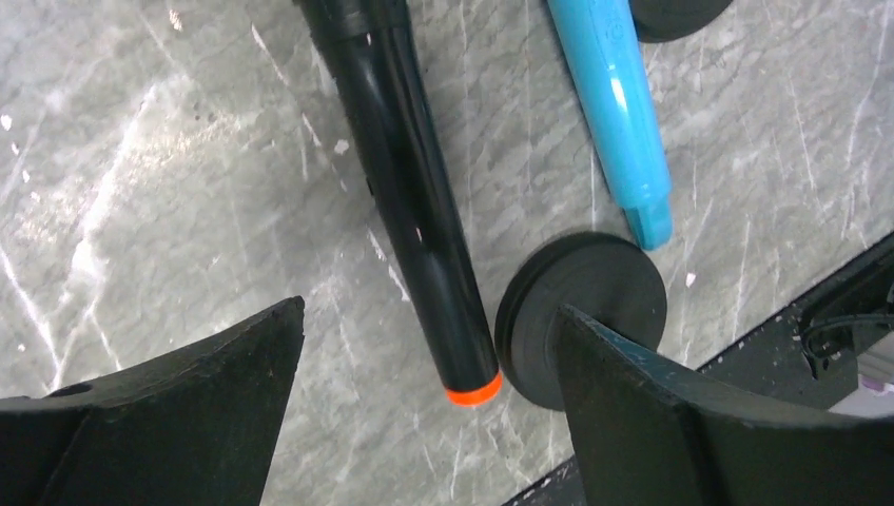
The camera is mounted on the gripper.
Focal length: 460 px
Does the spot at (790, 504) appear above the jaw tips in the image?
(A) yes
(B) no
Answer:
B
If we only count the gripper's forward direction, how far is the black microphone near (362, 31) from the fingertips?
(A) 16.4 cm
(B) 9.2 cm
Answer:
B
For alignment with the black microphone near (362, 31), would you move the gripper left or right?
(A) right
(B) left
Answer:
B
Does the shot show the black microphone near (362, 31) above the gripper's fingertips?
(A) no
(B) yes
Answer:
B
